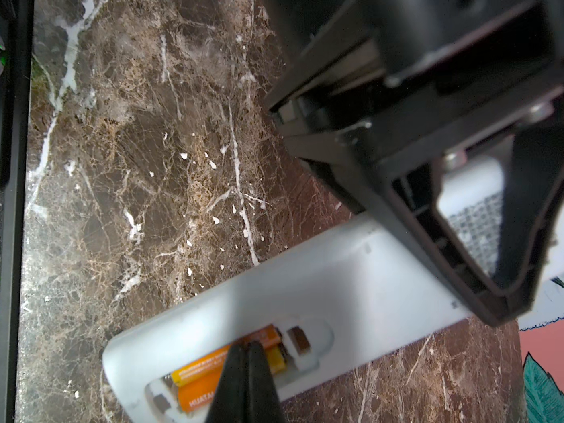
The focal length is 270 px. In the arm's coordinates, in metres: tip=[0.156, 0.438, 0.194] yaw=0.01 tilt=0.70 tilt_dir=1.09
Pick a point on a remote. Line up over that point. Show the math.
Remote: at (340, 279)
Spot straight below the gripper: (169, 285)
Gap right in the image: about 0.029 m
Gap up in the image: about 0.026 m
Image right, in the arm's axes = (cos(yaw), sin(yaw)) = (cos(0.01), sin(0.01)) = (1.000, 0.010)
Image up, in the arm's axes = (-sin(yaw), cos(yaw)) = (-0.010, 1.000)
Move = gap right * image right + gap up * image up = 0.029 * (1.000, 0.010) + 0.026 * (-0.010, 1.000) = (0.029, 0.026) m
New position = tip + move = (0.156, 0.438) + (0.029, 0.026) = (0.185, 0.464) m
Length of the move = sqrt(0.029^2 + 0.026^2) = 0.039 m
Already lined up (within 0.02 m)? 0.039 >= 0.02, so no
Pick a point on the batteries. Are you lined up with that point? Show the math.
Batteries: at (196, 396)
Spot straight below the gripper: (169, 285)
Gap right in the image: about -0.012 m (measured in the arm's xy plane; from this camera angle, the point appears right of the landing spot)
Gap up in the image: about -0.015 m
Image right, in the arm's axes = (cos(yaw), sin(yaw)) = (cos(0.01), sin(0.01)) = (1.000, 0.010)
Image up, in the arm's axes = (-sin(yaw), cos(yaw)) = (-0.010, 1.000)
Move = gap right * image right + gap up * image up = -0.012 * (1.000, 0.010) + (-0.015) * (-0.010, 1.000) = (-0.012, -0.015) m
New position = tip + move = (0.156, 0.438) + (-0.012, -0.015) = (0.144, 0.423) m
Length of the move = sqrt((-0.012)^2 + (-0.015)^2) = 0.019 m
Lined up (within 0.02 m)? 0.019 < 0.02, so yes
